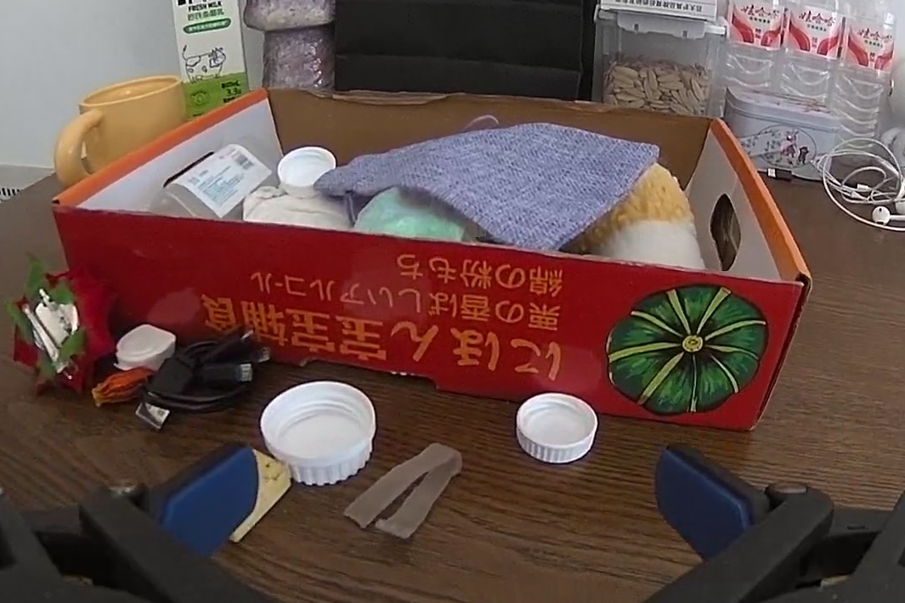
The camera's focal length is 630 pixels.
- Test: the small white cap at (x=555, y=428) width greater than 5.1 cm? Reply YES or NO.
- NO
